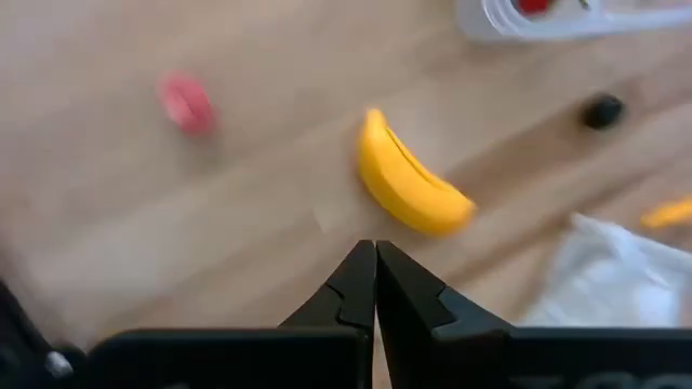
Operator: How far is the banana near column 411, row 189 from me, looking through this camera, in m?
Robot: approx. 0.216 m
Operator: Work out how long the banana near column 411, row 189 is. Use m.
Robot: approx. 0.089 m
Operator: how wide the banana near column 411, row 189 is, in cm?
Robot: approx. 3.7 cm
